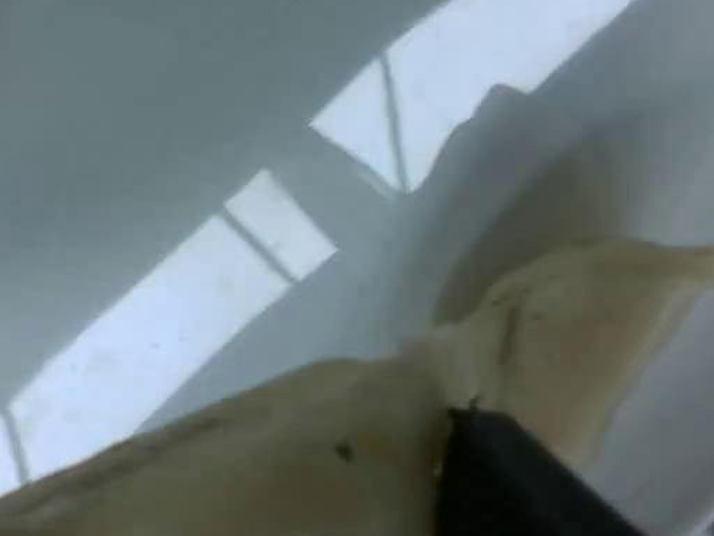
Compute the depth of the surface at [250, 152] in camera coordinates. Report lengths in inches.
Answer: roughly 6.1 inches
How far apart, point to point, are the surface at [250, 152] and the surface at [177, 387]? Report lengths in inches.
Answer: roughly 1.3 inches
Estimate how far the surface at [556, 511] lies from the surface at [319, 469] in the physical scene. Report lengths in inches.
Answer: roughly 0.8 inches
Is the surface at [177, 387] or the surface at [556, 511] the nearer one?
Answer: the surface at [556, 511]
